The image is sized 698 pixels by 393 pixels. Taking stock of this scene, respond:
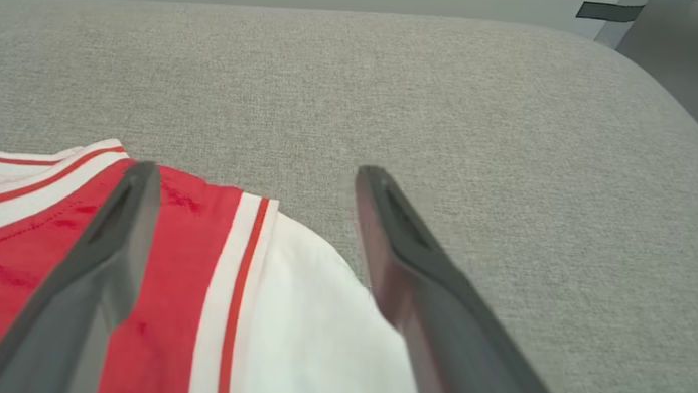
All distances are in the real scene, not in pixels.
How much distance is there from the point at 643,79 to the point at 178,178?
32.3cm

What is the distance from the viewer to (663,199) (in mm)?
283

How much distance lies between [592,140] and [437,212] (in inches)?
4.69

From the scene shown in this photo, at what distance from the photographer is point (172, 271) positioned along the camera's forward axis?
0.579 ft

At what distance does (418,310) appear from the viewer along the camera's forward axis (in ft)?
0.264

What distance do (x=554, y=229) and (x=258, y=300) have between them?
0.143m

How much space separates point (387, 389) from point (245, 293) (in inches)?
2.21

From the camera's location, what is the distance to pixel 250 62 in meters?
0.291

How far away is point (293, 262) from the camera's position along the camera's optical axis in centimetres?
19.9

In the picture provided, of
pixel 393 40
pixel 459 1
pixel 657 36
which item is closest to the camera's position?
pixel 393 40

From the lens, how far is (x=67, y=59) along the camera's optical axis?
10.32 inches

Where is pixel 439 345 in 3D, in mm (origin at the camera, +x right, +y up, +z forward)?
(12, -20, 76)

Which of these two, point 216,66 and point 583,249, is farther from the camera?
point 216,66

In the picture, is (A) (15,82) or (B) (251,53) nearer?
(A) (15,82)

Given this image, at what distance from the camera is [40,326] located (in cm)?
6.1

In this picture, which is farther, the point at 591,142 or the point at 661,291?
the point at 591,142

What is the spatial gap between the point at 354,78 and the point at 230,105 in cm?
8.1

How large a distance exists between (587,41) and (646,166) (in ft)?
0.498

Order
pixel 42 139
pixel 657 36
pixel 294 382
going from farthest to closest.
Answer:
pixel 657 36
pixel 42 139
pixel 294 382

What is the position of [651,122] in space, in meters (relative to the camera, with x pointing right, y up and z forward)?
(0.176, 0.046, 0.331)

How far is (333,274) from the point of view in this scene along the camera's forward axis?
0.199 meters

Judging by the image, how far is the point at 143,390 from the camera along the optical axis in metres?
0.150

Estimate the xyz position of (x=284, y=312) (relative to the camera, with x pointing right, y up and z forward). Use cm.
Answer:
(-2.4, -4.2, 18.3)
